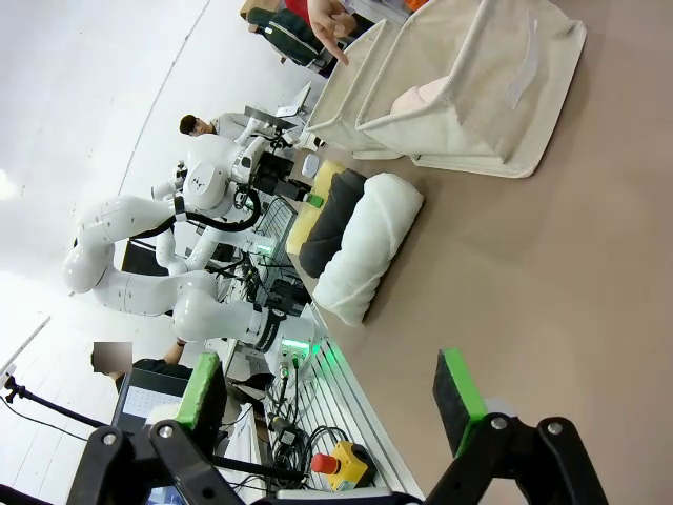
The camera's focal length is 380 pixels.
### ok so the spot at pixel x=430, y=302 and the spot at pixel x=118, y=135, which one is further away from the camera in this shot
The spot at pixel x=118, y=135 is farther.

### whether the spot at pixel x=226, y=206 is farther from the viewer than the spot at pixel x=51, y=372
Nope.

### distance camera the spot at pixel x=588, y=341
The depth is 23.5 centimetres.

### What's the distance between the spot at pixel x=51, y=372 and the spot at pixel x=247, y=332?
I'd say 389.6 centimetres.

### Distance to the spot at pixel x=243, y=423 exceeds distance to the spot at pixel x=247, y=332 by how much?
The spot at pixel x=243, y=423 is farther by 27.5 centimetres.

